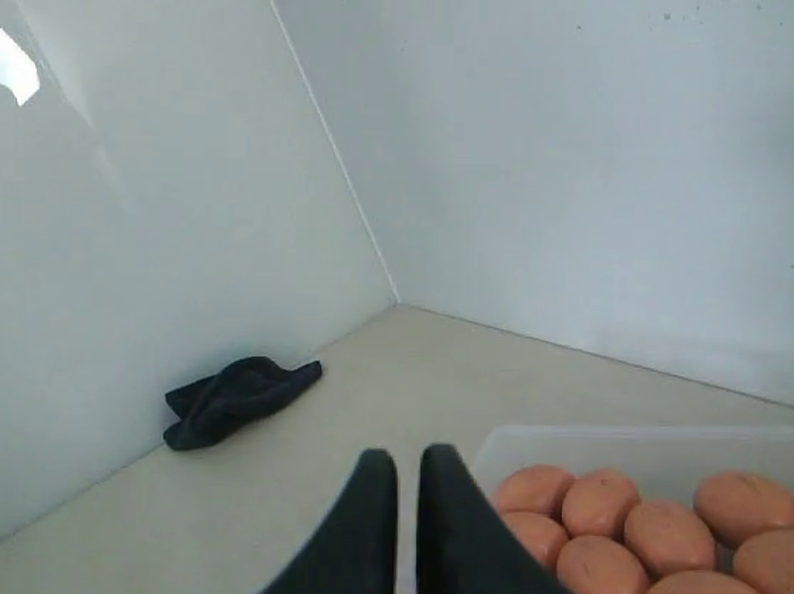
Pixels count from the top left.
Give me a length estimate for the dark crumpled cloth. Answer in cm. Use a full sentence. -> The maximum extent of the dark crumpled cloth is roughly 21 cm.
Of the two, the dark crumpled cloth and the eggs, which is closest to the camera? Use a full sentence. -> Between the dark crumpled cloth and the eggs, the lens is nearest to the eggs.
